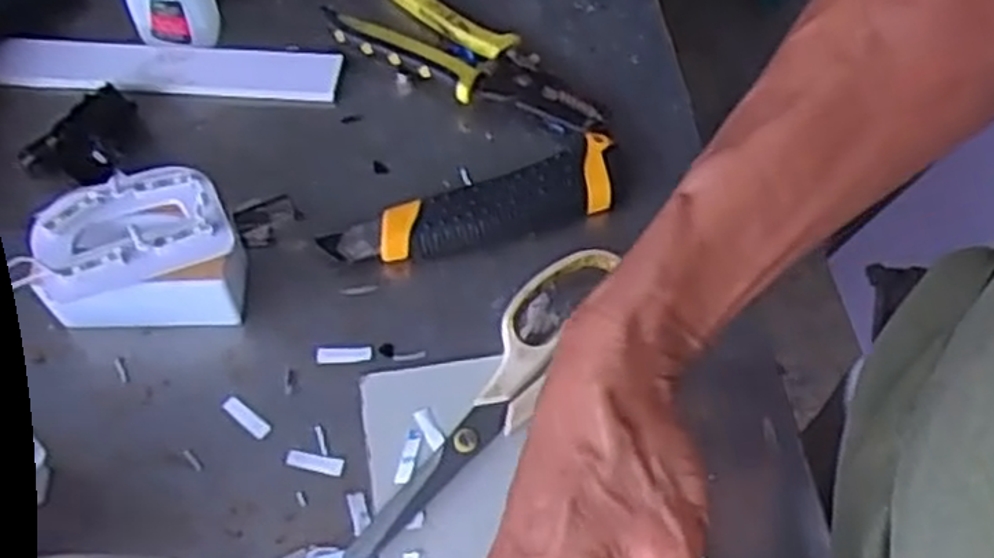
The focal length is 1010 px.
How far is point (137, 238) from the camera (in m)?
0.45
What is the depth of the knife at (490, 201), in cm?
52.2
